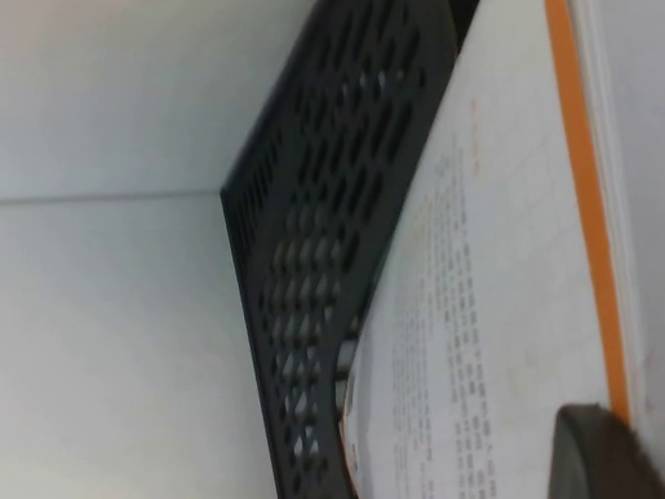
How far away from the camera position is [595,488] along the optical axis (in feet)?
0.277

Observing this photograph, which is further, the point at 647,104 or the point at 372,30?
the point at 372,30

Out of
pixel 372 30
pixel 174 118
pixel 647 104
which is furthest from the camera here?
pixel 174 118

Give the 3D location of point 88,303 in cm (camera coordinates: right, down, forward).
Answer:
(-14.6, 3.2, 47.1)

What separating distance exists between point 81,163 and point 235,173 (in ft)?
0.283

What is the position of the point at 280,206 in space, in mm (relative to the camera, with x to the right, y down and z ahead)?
(-26, -22, 397)

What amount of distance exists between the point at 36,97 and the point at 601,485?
0.333m

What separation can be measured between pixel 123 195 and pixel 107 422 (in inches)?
5.19

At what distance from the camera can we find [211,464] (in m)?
0.458

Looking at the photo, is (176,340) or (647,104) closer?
(647,104)

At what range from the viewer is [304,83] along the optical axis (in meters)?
0.353

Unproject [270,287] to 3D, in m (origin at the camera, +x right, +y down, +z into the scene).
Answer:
(-0.034, 0.021, 0.423)

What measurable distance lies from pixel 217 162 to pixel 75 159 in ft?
0.254

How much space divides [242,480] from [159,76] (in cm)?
23.9

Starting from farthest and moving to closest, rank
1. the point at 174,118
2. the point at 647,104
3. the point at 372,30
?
the point at 174,118, the point at 372,30, the point at 647,104

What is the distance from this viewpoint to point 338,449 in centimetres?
36.0

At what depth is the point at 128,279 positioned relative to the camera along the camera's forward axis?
48.4cm

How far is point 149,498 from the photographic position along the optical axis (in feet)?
1.444

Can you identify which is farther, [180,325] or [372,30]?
[180,325]

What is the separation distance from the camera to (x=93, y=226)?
48.5 cm

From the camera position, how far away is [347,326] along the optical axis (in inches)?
13.21

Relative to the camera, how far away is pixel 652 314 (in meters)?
0.107

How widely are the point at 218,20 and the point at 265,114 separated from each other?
8.0 cm
